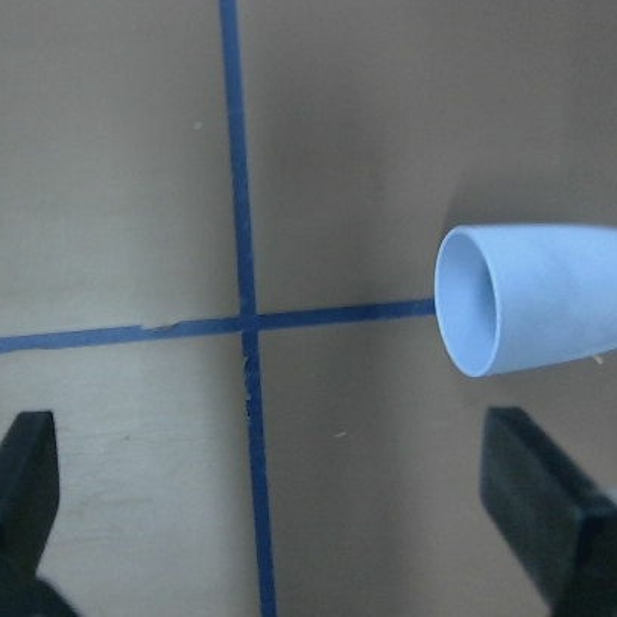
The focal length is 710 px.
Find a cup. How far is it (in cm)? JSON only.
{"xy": [528, 294], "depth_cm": 34.8}
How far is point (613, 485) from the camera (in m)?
0.43
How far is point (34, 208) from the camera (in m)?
0.41
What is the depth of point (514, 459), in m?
0.13
